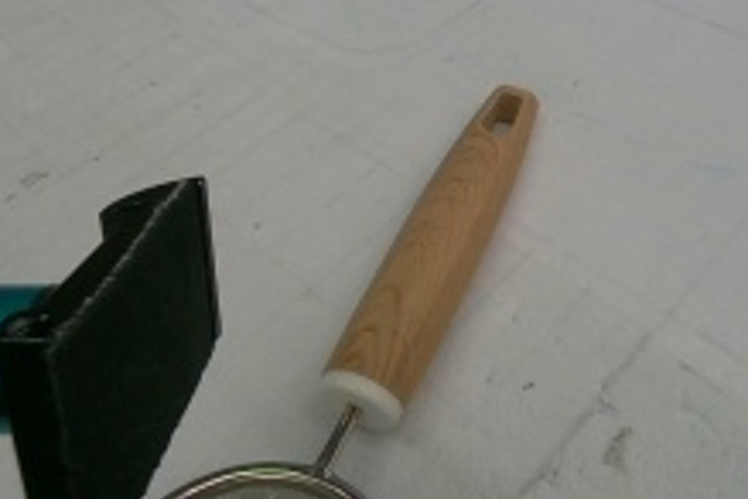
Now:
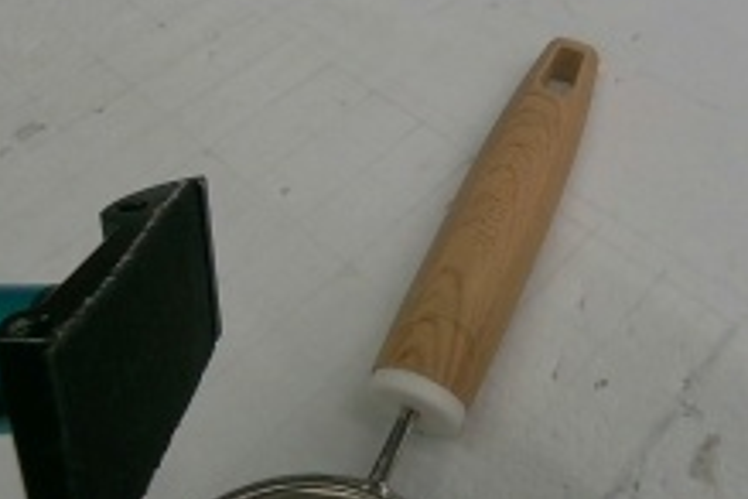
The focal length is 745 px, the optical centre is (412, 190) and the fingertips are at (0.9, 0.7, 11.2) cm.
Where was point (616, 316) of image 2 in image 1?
[545, 327]
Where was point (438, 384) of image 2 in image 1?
[378, 384]
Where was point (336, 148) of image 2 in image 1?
[303, 188]
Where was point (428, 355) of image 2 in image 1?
[369, 359]
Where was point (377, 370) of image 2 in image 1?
[325, 374]
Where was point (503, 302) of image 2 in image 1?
[440, 314]
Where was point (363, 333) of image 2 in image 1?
[320, 347]
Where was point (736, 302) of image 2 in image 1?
[653, 313]
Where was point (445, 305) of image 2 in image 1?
[386, 317]
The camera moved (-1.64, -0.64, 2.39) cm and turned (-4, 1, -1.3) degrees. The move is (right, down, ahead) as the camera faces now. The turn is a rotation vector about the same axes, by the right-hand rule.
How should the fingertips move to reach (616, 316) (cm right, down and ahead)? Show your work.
Same point in image 1: (545, 327)
Lens distortion: small
Without the rotation = (545, 327) rotated by (4, -1, 1.3) degrees = (528, 276)
Shift in x = 528 - 616 = -88 px
Pixels from centre = 528 - 412 = 116 px
Depth = (focal length · move right - pixels from centre · move ahead) / shift = (745 · (-1.64) - 116 · 2.39) / (-88) = (-1221.8 - 277.24) / (-88) = -1499.04 / (-88) = 17.0 cm
Right of the camera = (x - centre x) · depth / focal length = (616 - 412) · 17.0 / 745 = 4.7 cm
Down from the camera = (y - centre y) · depth / focal length = (316 - 190) · 17.0 / 745 = 2.9 cm
Offset = (right, down, depth) - fingertips = (4.7, 2.9, 17.0) - (0.9, 0.7, 11.2) = (3.8, 2.2, 5.8) cm
Would closing now pinch that exact spot? no
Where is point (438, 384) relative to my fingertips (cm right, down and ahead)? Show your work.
Same point in image 1: (378, 384)
Lens distortion: small
Without the rotation = (378, 384) rotated by (4, -1, 1.3) degrees = (362, 329)
Shift in x = 362 - 438 = -76 px
Pixels from centre = 362 - 412 = -50 px
Depth = (focal length · move right - pixels from centre · move ahead) / shift = (745 · (-1.64) - (-50) · 2.39) / (-76) = (-1221.8 - (-119.5)) / (-76) = -1102.3 / (-76) = 14.5 cm
Right of the camera = (x - centre x) · depth / focal length = (438 - 412) · 14.5 / 745 = 0.5 cm
Down from the camera = (y - centre y) · depth / focal length = (384 - 190) · 14.5 / 745 = 3.8 cm
Offset = (right, down, depth) - fingertips = (0.5, 3.8, 14.5) - (0.9, 0.7, 11.2) = (-0.4, 3.1, 3.3) cm
Would closing now pinch that exact spot? no
